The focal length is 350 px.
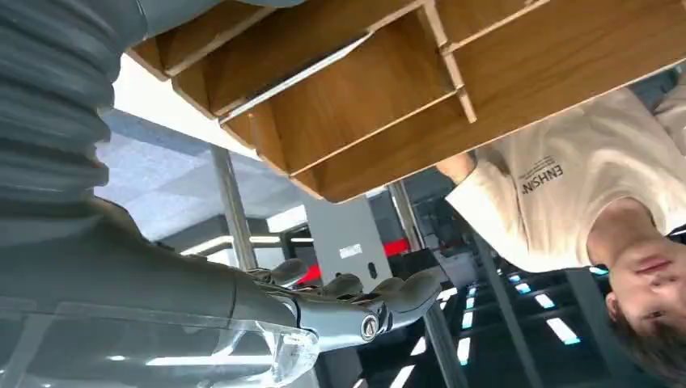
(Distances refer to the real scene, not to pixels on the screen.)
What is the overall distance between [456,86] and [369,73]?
46mm

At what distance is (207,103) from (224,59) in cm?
2.0

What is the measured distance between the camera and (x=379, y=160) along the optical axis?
8.07 inches

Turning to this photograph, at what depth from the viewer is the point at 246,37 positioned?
0.146 meters

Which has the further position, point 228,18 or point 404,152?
point 404,152

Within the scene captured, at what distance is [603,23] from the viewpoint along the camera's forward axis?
0.161 metres

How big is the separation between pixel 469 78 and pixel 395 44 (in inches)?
1.74

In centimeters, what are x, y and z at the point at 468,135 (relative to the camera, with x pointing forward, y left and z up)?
(18.3, -6.5, 3.2)

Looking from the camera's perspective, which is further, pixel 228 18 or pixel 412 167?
pixel 412 167

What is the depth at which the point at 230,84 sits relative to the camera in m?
0.148

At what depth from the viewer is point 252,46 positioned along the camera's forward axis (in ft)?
0.471

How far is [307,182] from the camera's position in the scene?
0.213 m

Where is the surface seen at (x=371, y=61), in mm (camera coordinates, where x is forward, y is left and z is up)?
(178, -14, 69)

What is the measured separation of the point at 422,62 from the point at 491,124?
0.158 ft

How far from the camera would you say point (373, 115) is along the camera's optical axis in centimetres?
17.5

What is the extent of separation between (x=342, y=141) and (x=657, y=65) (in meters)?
0.143

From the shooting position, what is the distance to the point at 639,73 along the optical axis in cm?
15.3

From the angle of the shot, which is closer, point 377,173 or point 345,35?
point 345,35

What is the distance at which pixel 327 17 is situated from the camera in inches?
5.08

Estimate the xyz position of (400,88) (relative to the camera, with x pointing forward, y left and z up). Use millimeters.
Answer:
(170, -27, 52)

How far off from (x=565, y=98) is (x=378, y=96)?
0.290 ft
